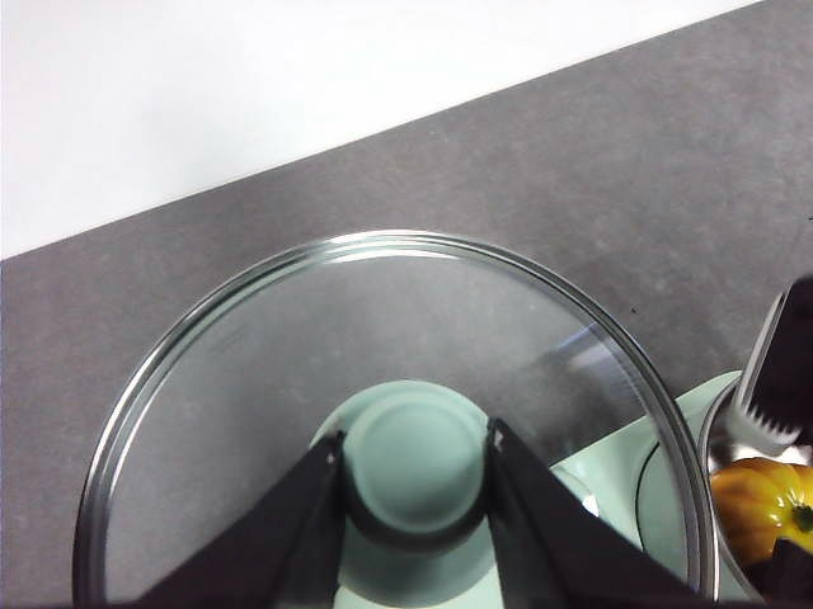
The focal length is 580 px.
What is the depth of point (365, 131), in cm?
59.0
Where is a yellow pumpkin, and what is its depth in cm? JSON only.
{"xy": [764, 495], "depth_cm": 31.5}
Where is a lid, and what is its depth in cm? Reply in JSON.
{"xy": [475, 329], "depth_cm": 48.0}
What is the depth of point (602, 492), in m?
0.37
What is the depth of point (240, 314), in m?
0.17
